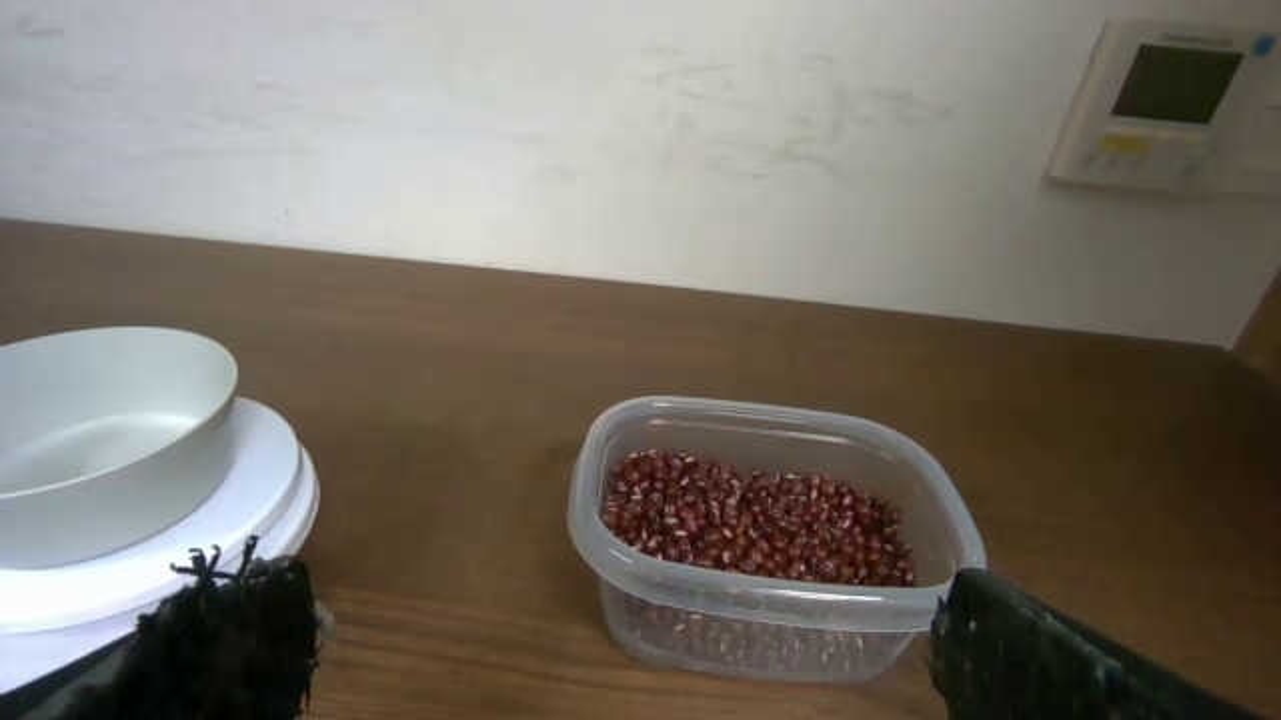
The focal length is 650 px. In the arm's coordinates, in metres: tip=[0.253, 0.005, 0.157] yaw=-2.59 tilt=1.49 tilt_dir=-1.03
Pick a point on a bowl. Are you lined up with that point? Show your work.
Bowl: at (117, 393)
Where the gripper would land, going straight down: below the picture
Offset right in the picture ≈ -0.241 m
Offset up in the picture ≈ 0.193 m
Picture right, in the arm's axes = (cos(yaw), sin(yaw)) = (cos(-2.59), sin(-2.59)) = (-0.852, -0.524)
Picture up, in the arm's axes = (-sin(yaw), cos(yaw)) = (0.524, -0.852)
Move = offset right × picture right + offset up × picture up = -0.241 × (-0.852, -0.524) + 0.193 × (0.524, -0.852) = (0.306, -0.038) m
Goal = tip + move = (0.253, 0.005) + (0.306, -0.038) = (0.559, -0.033) m
Distance to move = √(0.306² + (-0.038)²) = 0.308 m
Lined up (within 0.02 m)? 0.308 ≥ 0.02, so no
